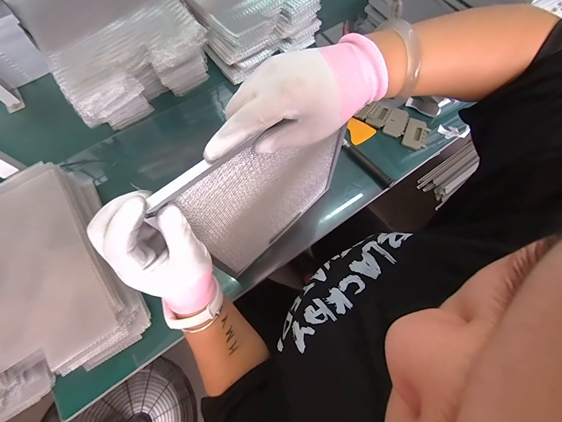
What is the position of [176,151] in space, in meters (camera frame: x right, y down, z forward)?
(-0.290, -0.167, 0.760)

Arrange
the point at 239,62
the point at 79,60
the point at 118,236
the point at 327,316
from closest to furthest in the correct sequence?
the point at 118,236 → the point at 327,316 → the point at 79,60 → the point at 239,62

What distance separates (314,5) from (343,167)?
427 mm

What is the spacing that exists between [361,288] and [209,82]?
2.266 ft

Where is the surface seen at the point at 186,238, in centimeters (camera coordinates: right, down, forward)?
(-8.5, 2.5, 24.7)

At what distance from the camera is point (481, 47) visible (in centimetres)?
24.4

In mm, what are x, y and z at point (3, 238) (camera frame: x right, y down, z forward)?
(-455, 45, 459)

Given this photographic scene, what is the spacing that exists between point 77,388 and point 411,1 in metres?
1.02

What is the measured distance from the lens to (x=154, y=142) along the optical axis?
74.8cm

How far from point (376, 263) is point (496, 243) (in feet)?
0.41

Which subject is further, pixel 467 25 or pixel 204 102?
pixel 204 102

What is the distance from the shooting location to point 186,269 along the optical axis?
0.26 metres

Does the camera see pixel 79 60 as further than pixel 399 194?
No

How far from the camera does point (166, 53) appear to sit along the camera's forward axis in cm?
53.2

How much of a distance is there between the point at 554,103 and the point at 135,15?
66.7cm

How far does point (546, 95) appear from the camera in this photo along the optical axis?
22.9 centimetres

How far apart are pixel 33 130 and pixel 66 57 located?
1.424 feet

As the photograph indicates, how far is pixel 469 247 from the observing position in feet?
0.80

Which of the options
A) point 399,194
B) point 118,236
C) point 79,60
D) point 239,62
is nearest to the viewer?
point 118,236

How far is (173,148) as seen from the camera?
75.7cm

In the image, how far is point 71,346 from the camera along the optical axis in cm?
43.0

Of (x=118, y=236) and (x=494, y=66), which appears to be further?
(x=494, y=66)

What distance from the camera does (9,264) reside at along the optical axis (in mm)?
440
